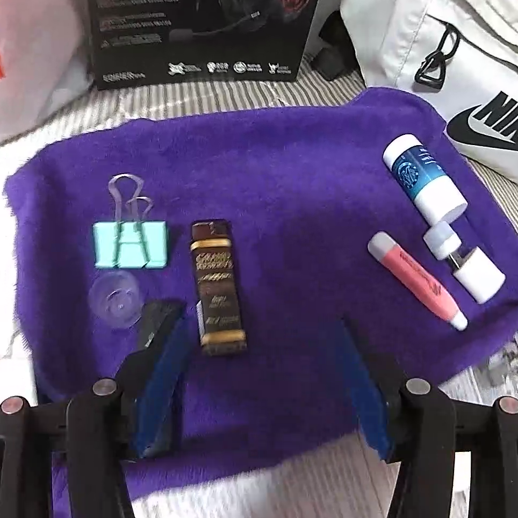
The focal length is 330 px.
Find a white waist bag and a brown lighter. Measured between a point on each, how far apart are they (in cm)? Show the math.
White waist bag: at (497, 80), depth: about 23.1 cm
Brown lighter: at (217, 289), depth: about 17.5 cm
Difference in the image plane: about 31.0 cm
Depth difference = 23.1 - 17.5 = 5.6 cm
Distance = sqrt(difference in the image plane^2 + depth difference^2) = sqrt(31.0^2 + 5.6^2) = 31.5 cm
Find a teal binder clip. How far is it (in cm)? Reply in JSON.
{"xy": [131, 244], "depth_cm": 17.8}
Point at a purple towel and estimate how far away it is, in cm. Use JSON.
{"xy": [293, 166], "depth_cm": 24.7}
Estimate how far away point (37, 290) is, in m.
0.137
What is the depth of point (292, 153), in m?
0.250
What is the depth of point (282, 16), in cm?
25.8
